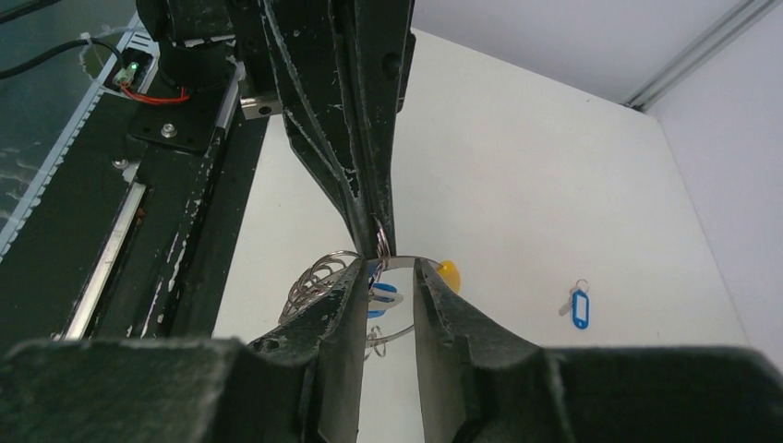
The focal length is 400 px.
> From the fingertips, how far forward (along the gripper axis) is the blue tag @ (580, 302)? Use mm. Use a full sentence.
The axial distance from the jaws to the blue tag @ (580, 302) is 145 mm.
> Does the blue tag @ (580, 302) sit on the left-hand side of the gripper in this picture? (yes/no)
no
